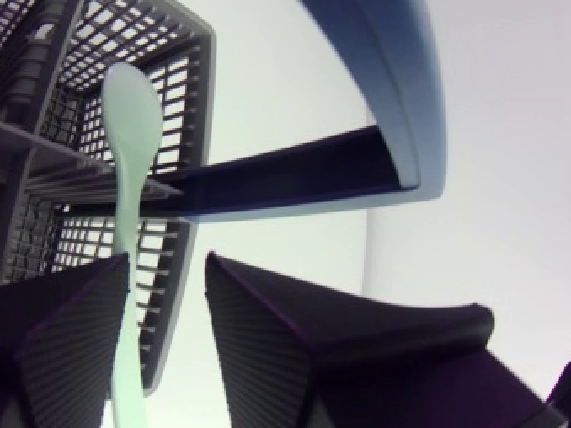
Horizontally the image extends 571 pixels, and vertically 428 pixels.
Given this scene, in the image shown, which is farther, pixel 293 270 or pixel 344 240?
pixel 344 240

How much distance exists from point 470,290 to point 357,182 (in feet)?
1.649

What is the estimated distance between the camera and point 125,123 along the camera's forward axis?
11.4cm

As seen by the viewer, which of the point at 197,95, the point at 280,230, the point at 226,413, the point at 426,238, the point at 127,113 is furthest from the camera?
the point at 426,238

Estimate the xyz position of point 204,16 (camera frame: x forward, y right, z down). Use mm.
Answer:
(311, -66, -180)

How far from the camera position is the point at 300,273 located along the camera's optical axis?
1.406 ft

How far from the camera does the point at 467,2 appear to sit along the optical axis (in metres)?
0.542

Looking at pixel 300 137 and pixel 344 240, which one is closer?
pixel 300 137

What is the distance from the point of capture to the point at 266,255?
0.375m

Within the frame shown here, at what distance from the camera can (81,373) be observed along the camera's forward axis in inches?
2.47

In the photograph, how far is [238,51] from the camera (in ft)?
1.141

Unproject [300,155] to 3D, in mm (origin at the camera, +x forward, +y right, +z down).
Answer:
(101, 4, -15)

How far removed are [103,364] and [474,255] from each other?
53.8 cm

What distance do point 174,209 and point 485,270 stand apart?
0.504 metres

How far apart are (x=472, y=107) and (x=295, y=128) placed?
315 millimetres

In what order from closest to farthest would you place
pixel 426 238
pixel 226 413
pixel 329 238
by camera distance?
pixel 226 413 < pixel 329 238 < pixel 426 238

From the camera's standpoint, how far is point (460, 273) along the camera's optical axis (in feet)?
1.704

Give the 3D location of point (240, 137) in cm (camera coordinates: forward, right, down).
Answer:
(34.4, -4.1, -7.0)

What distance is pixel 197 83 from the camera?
5.83 inches

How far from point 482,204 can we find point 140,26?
517 millimetres

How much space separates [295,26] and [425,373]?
475mm

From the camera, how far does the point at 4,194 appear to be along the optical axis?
0.101 meters

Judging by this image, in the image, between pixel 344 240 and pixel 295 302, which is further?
pixel 344 240
